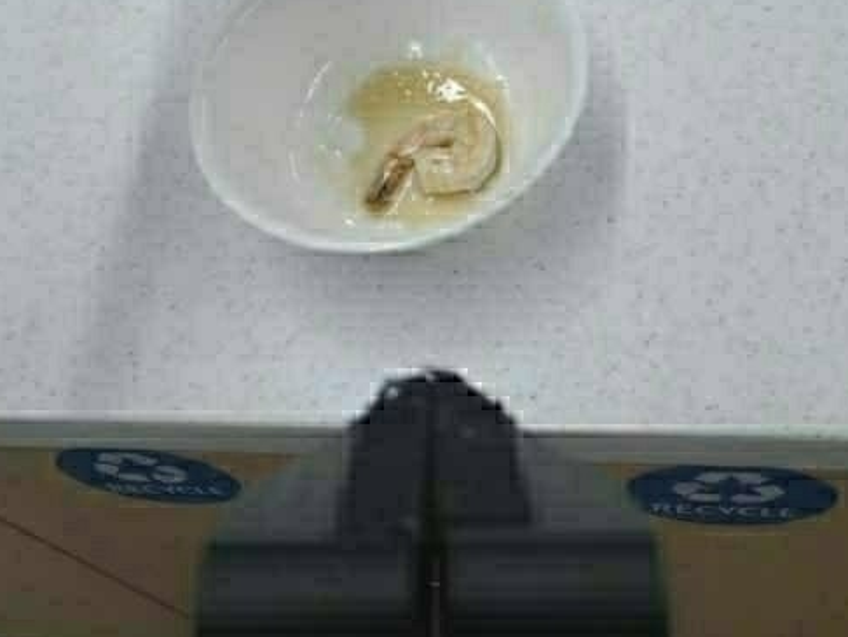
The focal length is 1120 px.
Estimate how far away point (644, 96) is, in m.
0.435
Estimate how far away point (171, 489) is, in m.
0.580
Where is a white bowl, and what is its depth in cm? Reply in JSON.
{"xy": [260, 142], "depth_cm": 43.8}
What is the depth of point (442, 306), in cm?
42.1
